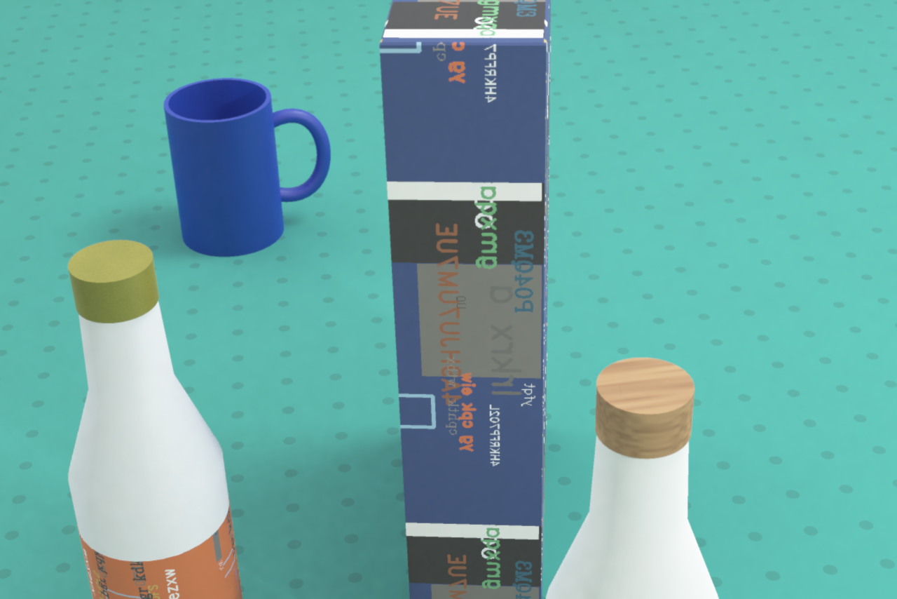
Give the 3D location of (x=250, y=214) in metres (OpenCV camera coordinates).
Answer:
(-0.132, -0.057, 0.971)

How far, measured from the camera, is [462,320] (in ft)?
1.843

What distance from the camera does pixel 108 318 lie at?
518 millimetres

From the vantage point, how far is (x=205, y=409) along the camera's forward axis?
2.745 feet

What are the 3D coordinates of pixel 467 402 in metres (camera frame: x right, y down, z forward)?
(0.007, 0.041, 0.582)

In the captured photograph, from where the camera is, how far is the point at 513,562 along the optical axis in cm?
62.6

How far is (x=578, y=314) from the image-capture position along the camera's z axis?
2.988ft

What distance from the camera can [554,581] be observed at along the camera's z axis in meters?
0.499

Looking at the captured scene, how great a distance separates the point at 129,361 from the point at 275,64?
30.18 inches

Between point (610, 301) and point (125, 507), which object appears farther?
point (610, 301)

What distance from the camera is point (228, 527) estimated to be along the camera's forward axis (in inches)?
23.03

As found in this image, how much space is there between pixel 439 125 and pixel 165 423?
15.1cm

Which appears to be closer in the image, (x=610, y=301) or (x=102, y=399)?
(x=102, y=399)

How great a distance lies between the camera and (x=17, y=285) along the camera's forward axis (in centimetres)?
95.9

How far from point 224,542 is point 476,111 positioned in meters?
0.202

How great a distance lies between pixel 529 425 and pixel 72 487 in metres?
0.180

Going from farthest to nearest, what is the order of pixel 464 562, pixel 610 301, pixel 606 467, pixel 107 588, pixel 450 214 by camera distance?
pixel 610 301, pixel 464 562, pixel 107 588, pixel 450 214, pixel 606 467
